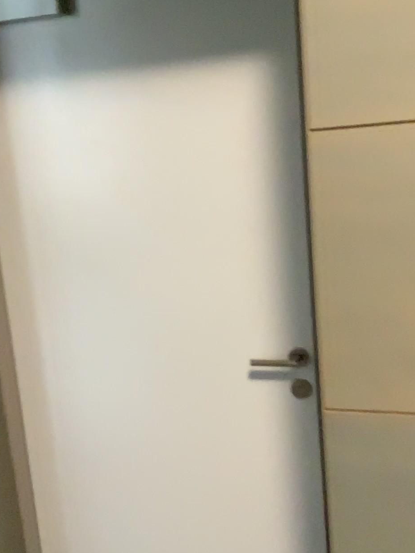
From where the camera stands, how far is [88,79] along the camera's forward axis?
186 centimetres

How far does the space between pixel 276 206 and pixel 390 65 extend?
2.17ft

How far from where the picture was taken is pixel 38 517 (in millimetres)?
2239

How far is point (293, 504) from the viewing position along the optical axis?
6.39 feet

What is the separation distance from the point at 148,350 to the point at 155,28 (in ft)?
2.77

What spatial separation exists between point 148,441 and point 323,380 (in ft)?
2.78

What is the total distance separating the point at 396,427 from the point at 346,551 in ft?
0.91

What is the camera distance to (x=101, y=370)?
6.73 ft

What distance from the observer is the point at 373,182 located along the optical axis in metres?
1.21

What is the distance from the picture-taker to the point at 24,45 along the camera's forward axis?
190 centimetres

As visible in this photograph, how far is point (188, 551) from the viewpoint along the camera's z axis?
2.10 meters

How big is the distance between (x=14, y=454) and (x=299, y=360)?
36.6 inches

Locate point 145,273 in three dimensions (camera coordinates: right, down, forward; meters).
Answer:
(-0.17, -0.01, 1.94)

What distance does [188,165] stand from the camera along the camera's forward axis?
1.83m

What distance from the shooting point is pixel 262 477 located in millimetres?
1963

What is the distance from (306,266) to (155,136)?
51 centimetres

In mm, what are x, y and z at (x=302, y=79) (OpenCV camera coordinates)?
(162, -335, 1217)

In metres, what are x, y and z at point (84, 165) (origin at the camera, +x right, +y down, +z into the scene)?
(-0.33, -0.29, 1.92)
